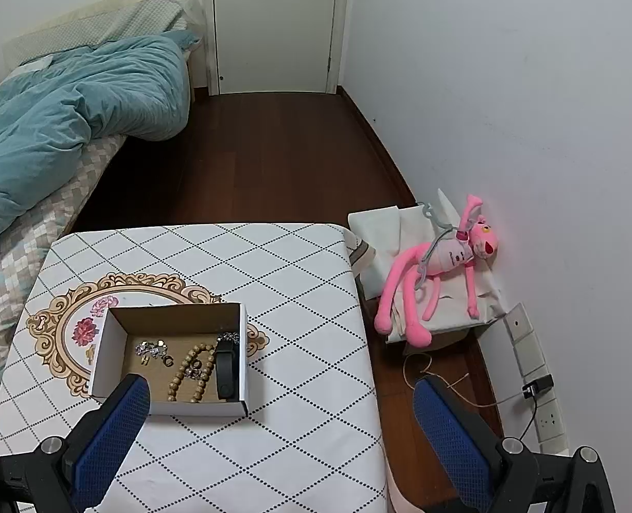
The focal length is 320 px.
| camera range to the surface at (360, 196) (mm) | 1355 |
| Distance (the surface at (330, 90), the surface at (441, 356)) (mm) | 2018 |
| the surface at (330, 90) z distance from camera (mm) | 2150 |
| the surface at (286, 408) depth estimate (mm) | 345 |
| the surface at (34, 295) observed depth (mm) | 385 |
